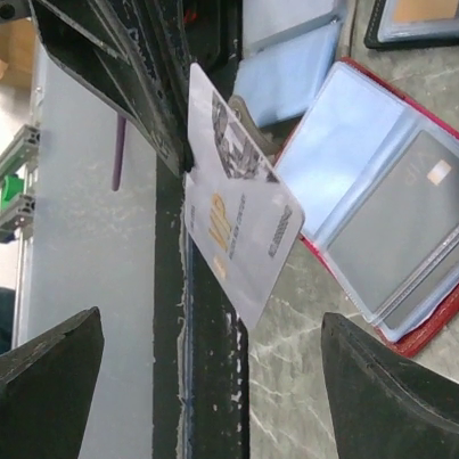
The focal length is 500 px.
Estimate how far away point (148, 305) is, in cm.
46.4
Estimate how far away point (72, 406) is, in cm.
12.2
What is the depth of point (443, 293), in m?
0.233
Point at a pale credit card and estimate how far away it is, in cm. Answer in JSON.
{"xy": [244, 212], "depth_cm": 14.0}
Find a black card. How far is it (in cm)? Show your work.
Location: (431, 190)
Edge pixels: (354, 285), (458, 159)
Size in pixels = sqrt((458 - 354)^2 + (285 - 159)^2) = 163 px
True size: about 8.3 cm
Distance = focal length * true size / size in pixels = 500 * 8.3 / 163 = 25.5 cm
